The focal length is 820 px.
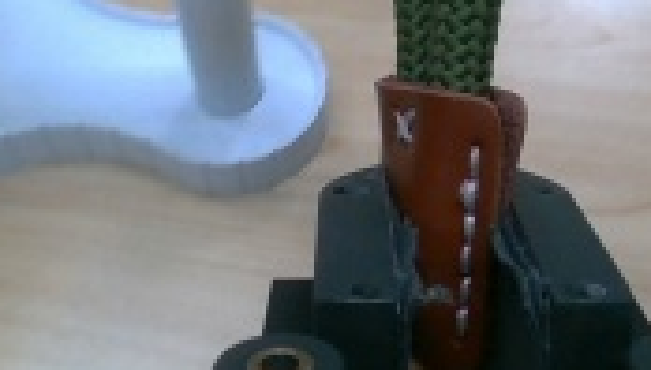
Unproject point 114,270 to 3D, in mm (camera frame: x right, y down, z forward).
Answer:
(-58, 24, 227)

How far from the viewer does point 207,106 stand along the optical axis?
0.776 feet

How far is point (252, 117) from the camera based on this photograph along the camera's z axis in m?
0.237

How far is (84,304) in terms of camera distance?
0.222 m

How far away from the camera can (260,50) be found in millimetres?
250

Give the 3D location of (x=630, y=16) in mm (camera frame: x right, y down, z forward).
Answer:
(104, -58, 272)

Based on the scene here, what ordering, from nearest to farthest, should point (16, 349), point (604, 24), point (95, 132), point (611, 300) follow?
1. point (611, 300)
2. point (16, 349)
3. point (95, 132)
4. point (604, 24)

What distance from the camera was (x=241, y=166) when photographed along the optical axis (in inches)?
9.09

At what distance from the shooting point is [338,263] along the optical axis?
0.271ft

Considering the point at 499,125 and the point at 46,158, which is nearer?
the point at 499,125

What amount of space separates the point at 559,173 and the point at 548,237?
15.7 cm

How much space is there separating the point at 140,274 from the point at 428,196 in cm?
15.3

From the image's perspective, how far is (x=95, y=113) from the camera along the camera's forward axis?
239 millimetres

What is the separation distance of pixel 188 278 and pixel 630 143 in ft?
0.451

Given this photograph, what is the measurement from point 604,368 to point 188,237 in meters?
0.169

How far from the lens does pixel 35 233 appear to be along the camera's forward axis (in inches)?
9.24

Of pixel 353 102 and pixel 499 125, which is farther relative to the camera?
pixel 353 102

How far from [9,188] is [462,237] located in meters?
0.188

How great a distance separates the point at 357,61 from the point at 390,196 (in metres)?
0.175

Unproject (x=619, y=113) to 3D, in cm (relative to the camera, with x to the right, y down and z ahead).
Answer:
(9.2, -2.2, 25.0)

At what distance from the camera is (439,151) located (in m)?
0.087

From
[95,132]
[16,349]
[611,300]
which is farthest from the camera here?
[95,132]
